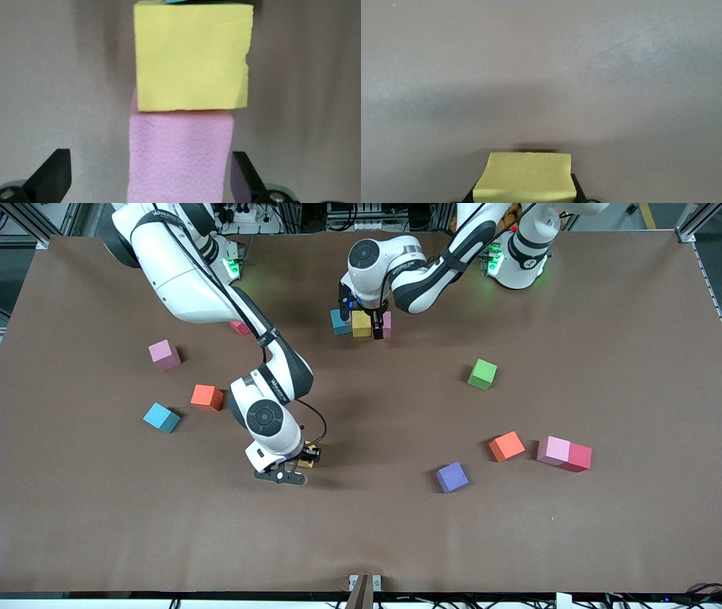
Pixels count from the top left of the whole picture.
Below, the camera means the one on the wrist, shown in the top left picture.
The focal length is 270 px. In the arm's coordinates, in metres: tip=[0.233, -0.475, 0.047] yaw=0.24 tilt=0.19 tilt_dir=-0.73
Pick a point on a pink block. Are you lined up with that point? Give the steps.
Pink block: pixel (180, 158)
Where the gripper would land: (151, 165)
Error right in the picture ≈ 0.017 m
Error up in the picture ≈ 0.005 m
Picture right, in the arm's axes = (cos(yaw), sin(yaw)) = (cos(0.24), sin(0.24)) = (0.971, 0.238)
Picture up, in the arm's axes = (-sin(yaw), cos(yaw)) = (-0.238, 0.971)
Move = error right · picture right + error up · picture up = 0.017 · (0.971, 0.238) + 0.005 · (-0.238, 0.971) = (0.015, 0.009) m
Goal = tip + move = (0.233, -0.475) + (0.015, 0.009) = (0.248, -0.466) m
Length of the move = √(0.015² + 0.009²) = 0.017 m
Lined up (within 0.02 m)? 0.017 < 0.02, so yes
